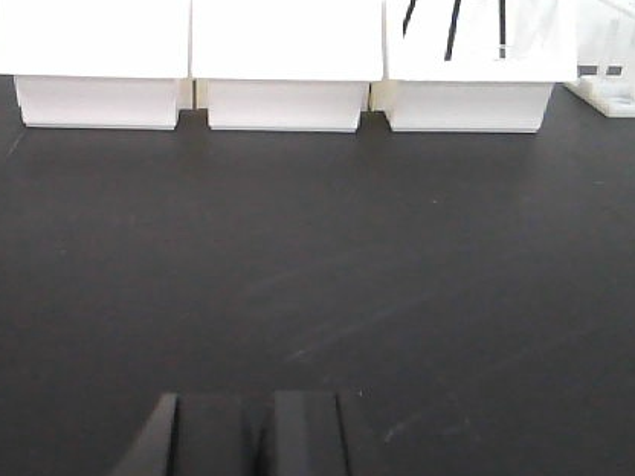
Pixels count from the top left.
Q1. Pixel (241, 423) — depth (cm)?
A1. About 10.3 centimetres from the camera.

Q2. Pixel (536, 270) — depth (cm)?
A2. About 47.1 centimetres from the camera.

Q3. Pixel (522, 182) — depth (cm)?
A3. About 58.6 centimetres from the camera.

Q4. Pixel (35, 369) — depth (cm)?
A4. About 35.3 centimetres from the camera.

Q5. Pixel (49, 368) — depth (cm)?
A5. About 35.5 centimetres from the camera.

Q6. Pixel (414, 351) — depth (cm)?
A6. About 38.9 centimetres from the camera.

